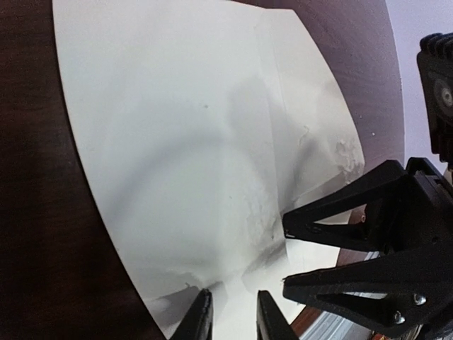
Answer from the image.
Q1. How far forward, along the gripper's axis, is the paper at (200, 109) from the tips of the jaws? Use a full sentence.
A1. Looking down the gripper's axis, the fingertips are behind the paper at (200, 109) by 3.5 centimeters.

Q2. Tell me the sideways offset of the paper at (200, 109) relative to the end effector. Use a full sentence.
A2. Measured sideways from the fingers, the position of the paper at (200, 109) is 1.5 centimeters left.

